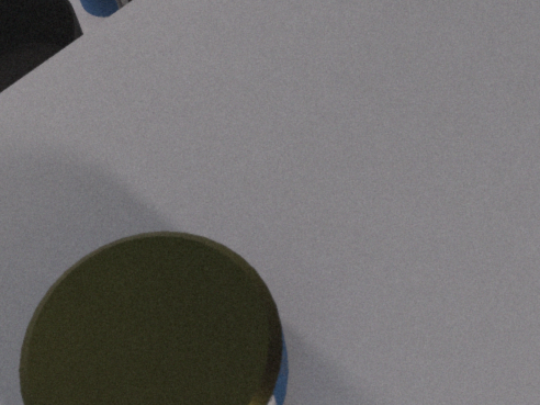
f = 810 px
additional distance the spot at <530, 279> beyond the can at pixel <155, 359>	3.9 cm.
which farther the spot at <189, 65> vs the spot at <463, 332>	The spot at <189, 65>.
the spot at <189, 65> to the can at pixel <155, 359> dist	15.2 cm.
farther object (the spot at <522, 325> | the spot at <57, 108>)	The spot at <57, 108>.
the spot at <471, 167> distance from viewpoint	32.3 cm.
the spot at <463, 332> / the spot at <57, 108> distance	19.5 cm.
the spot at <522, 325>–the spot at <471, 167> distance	6.9 cm.
